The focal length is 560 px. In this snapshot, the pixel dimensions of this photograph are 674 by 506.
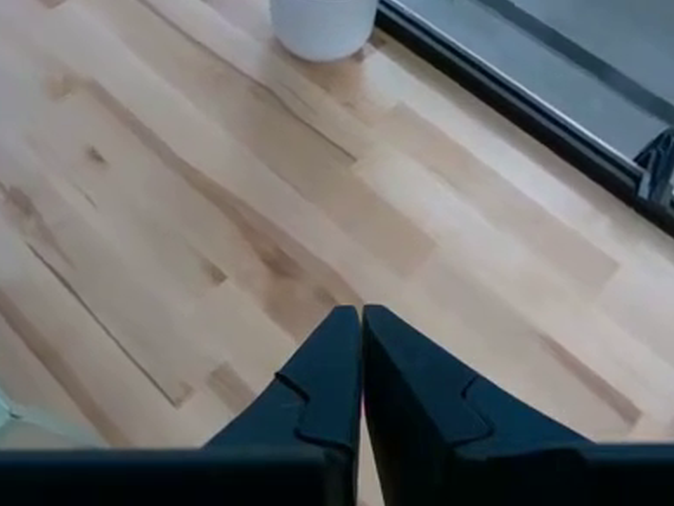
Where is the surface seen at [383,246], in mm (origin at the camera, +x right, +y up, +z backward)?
(35, 5, -433)

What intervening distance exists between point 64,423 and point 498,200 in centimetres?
35.6

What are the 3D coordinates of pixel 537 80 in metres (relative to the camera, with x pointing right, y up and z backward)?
(0.593, 0.511, -1.673)

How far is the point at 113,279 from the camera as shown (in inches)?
15.89

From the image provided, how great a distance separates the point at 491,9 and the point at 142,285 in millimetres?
1720

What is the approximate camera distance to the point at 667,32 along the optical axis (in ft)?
5.91

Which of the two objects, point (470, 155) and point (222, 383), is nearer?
point (222, 383)

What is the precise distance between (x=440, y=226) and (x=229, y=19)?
0.916ft

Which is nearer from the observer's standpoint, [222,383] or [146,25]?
[222,383]

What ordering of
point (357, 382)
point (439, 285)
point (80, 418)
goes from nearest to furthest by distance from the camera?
point (357, 382)
point (80, 418)
point (439, 285)

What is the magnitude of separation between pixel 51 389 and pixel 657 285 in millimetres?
444

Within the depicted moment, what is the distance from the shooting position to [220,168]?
0.45m

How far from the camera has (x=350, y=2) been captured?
43.0cm

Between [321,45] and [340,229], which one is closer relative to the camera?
[340,229]

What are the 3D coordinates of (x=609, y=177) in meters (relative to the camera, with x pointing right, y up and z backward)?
(0.222, 0.062, -0.466)

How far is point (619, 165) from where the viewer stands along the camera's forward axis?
46.8 centimetres

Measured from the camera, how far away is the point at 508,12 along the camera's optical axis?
1792 millimetres

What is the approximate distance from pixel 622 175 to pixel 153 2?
44.7cm

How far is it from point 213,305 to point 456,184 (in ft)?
0.71

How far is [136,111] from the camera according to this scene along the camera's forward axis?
18.42 inches

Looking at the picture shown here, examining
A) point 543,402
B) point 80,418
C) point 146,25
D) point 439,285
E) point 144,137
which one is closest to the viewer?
point 80,418

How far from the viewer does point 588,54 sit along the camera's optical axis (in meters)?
1.73

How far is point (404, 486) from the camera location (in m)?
0.08
